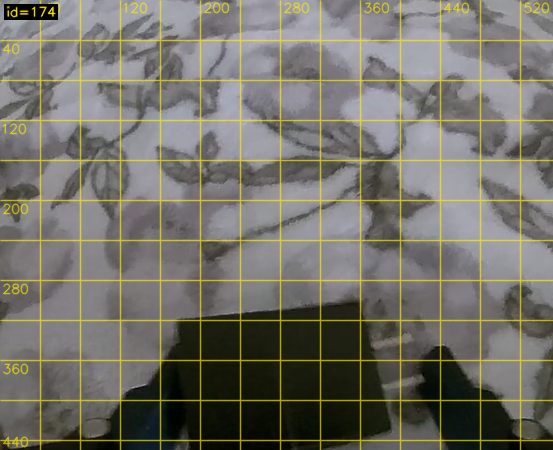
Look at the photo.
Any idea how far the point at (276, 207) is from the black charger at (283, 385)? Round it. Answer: Approx. 7cm
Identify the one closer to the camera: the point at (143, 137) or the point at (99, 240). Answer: The point at (99, 240)
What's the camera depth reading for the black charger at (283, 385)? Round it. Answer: Approx. 10cm
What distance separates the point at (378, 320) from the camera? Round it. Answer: Approx. 13cm
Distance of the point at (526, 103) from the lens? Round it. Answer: Approx. 17cm
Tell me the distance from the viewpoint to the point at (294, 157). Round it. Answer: Approx. 16cm
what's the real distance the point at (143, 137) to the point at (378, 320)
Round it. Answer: Approx. 14cm
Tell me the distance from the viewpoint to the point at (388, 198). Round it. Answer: Approx. 15cm
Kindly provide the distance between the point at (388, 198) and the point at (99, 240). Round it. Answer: Approx. 12cm
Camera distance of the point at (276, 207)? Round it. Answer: Approx. 15cm
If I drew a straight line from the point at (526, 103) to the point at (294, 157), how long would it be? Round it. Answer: Approx. 13cm
